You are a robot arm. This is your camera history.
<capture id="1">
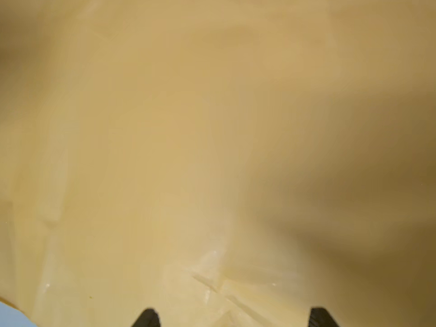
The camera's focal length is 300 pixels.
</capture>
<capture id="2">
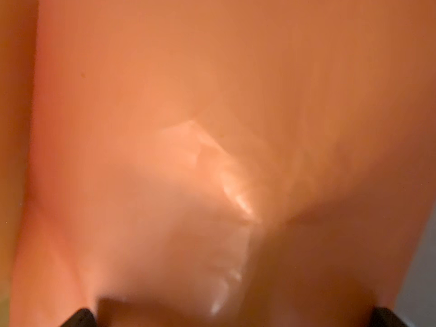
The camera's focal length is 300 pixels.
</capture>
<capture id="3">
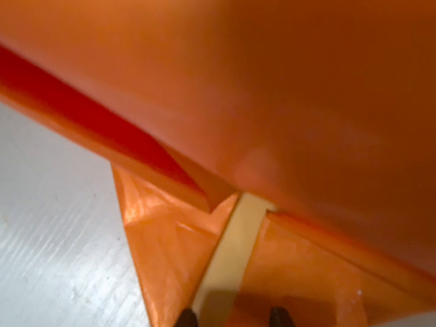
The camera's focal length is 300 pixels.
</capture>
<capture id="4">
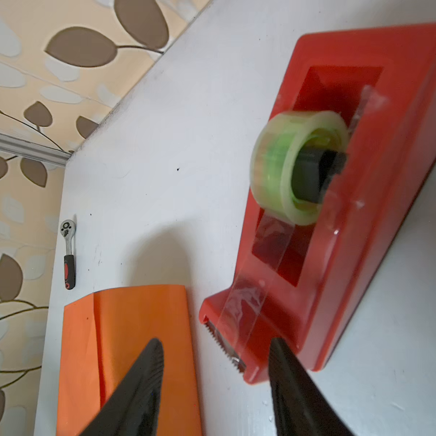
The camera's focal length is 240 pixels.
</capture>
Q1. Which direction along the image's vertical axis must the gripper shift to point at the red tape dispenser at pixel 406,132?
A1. It has to go up to point at the red tape dispenser at pixel 406,132.

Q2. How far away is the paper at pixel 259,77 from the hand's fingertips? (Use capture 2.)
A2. The fingertips are 7.2 cm from the paper at pixel 259,77.

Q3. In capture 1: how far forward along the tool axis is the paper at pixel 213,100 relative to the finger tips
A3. Around 8.8 cm forward.

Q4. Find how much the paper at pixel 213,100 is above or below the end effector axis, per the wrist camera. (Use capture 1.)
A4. You need 4.0 cm up.

